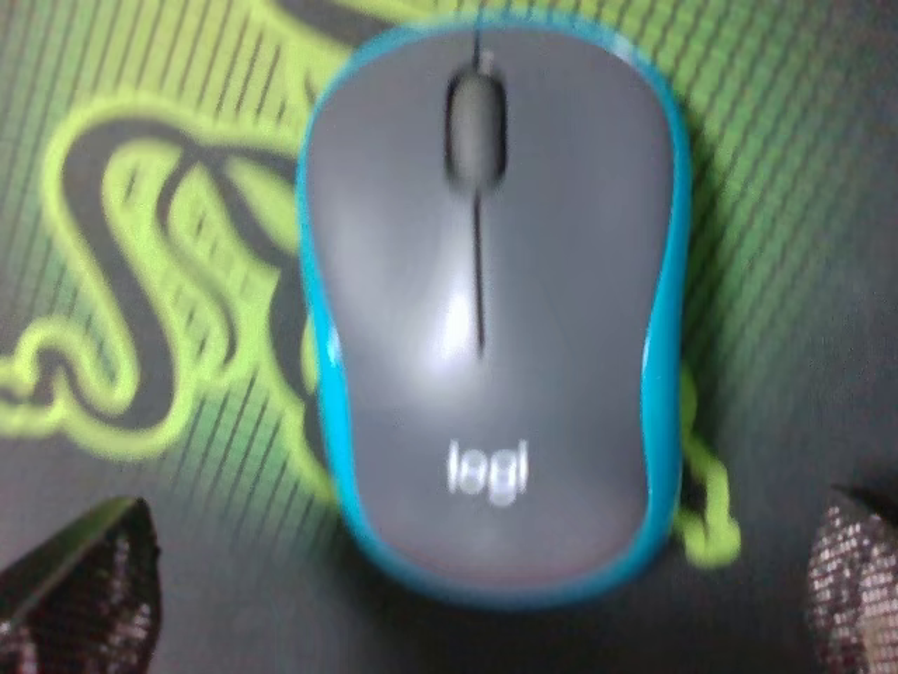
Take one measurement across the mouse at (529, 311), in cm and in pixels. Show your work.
True size ≈ 5.6 cm
Opposite edges: (309, 311), (681, 311)
Apparent size = 681 - 309 = 372 px
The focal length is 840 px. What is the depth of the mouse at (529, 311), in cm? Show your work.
Distance from the camera = focal length × true size / apparent size = 840 × 5.6 / 372 = 12.6 cm
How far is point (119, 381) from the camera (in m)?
0.161
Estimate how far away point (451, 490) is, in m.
0.125
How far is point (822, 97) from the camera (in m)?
0.137
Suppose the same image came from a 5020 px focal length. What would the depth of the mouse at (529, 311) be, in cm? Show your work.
Distance from the camera = focal length × true size / apparent size = 5020 × 5.6 / 372 = 75.6 cm
